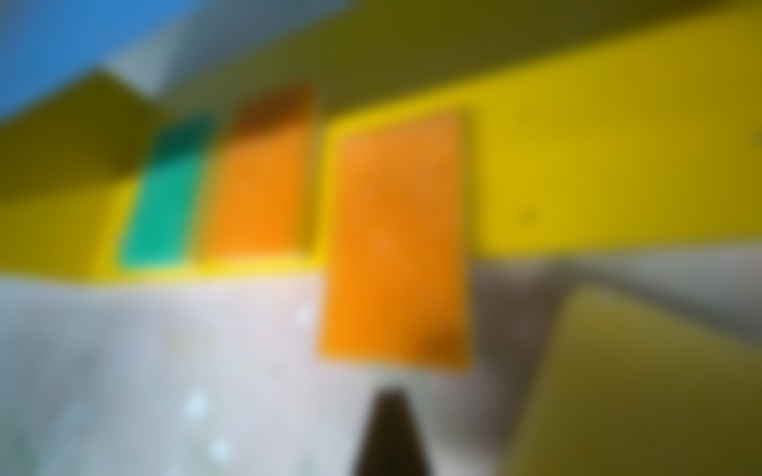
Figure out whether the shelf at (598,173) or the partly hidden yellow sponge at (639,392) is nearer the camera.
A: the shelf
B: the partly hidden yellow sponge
B
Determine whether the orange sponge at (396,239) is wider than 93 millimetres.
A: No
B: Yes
A
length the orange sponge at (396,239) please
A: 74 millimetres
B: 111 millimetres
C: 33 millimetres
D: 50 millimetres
B
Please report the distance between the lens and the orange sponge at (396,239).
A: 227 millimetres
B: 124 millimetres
B
